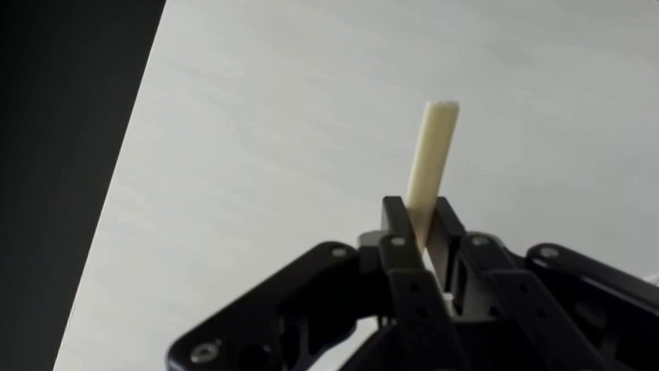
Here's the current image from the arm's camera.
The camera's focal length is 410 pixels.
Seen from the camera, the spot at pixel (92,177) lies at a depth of 538mm.
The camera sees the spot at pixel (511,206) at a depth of 213mm.
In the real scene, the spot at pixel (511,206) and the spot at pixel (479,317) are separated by 120mm, point to point.
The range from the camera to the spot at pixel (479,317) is 109mm.
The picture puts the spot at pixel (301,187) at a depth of 235mm.
